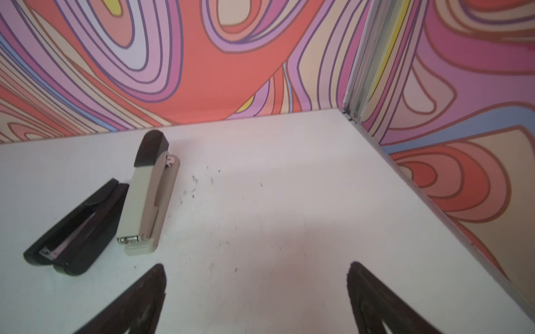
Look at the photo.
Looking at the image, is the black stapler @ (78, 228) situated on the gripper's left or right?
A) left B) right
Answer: A)
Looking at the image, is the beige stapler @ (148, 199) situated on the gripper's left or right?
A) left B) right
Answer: A)
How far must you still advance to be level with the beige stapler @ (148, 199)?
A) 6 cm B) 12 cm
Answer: B)
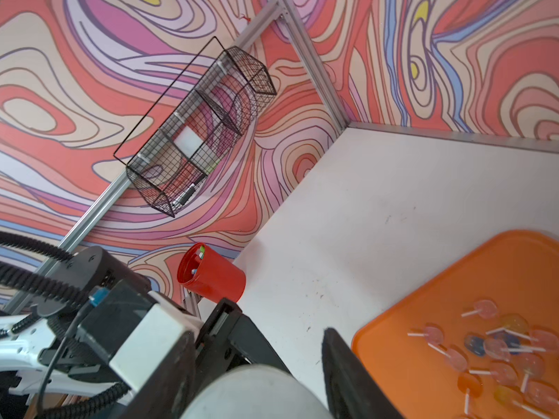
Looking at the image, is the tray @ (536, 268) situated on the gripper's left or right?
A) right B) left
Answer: A)
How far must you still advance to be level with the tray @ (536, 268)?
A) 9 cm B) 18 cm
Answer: B)
